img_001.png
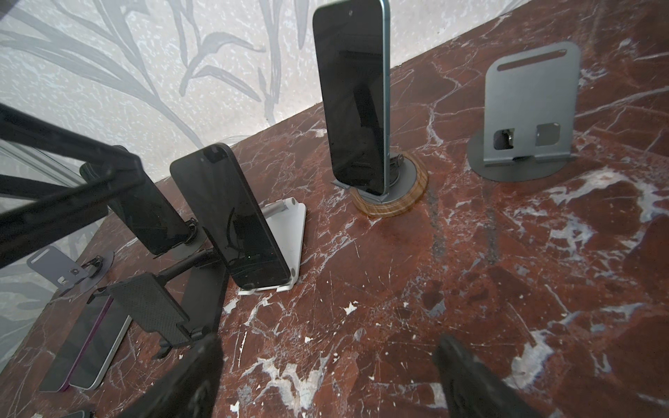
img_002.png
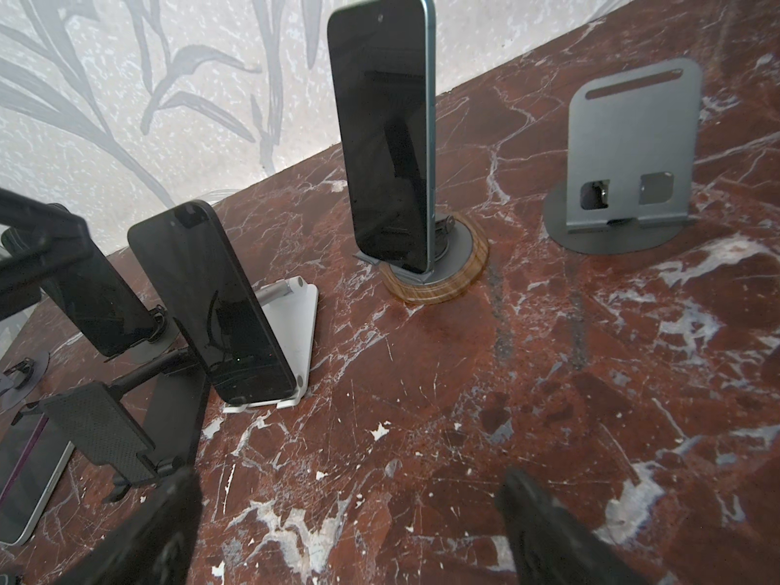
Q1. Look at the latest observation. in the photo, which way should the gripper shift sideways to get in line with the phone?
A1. left

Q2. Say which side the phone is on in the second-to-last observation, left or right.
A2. left

